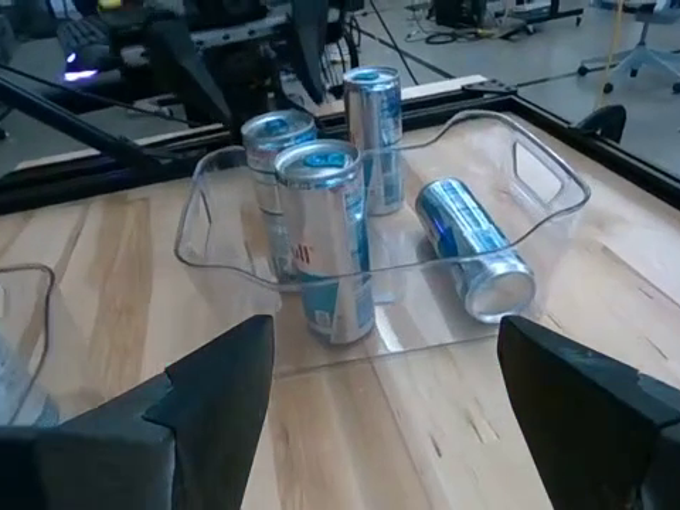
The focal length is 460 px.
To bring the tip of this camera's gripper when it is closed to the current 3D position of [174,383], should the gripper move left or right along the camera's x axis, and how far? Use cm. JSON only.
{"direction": "left", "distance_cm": 3.7}

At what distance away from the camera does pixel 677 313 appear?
0.328 m

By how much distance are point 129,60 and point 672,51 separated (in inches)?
175.90

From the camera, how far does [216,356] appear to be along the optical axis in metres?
0.081

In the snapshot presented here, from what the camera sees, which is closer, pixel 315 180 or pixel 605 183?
pixel 315 180

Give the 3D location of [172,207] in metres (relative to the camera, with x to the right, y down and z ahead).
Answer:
(-0.197, -0.055, 0.541)

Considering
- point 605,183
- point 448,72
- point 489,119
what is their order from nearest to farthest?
point 605,183, point 489,119, point 448,72

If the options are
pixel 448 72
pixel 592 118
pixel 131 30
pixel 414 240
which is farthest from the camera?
pixel 448 72

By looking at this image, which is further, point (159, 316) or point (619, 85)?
point (619, 85)

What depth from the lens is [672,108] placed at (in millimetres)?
2750

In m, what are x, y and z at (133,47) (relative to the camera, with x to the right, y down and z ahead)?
(-0.142, -0.143, 0.316)

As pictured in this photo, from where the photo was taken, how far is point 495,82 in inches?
27.44

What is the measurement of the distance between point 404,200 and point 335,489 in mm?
314

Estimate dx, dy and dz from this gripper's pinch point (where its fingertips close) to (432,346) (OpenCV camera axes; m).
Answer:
(0.055, 0.046, 0.220)

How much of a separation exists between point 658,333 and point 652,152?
8.286 feet

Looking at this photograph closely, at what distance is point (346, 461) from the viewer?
267 mm

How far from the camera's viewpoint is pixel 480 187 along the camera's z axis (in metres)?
0.501

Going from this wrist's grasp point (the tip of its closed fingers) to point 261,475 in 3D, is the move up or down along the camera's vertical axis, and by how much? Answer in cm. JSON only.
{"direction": "down", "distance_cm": 10.8}

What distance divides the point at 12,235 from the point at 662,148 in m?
2.816

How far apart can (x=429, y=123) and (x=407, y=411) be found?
0.462 m

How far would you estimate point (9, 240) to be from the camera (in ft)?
1.705

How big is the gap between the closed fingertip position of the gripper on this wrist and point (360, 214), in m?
0.181

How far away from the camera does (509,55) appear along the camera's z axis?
3.983 metres

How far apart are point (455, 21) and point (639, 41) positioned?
2229mm

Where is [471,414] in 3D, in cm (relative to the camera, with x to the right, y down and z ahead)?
(8.1, 9.8, 28.3)

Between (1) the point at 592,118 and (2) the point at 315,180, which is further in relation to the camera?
(1) the point at 592,118

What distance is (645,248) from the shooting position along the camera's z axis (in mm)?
390
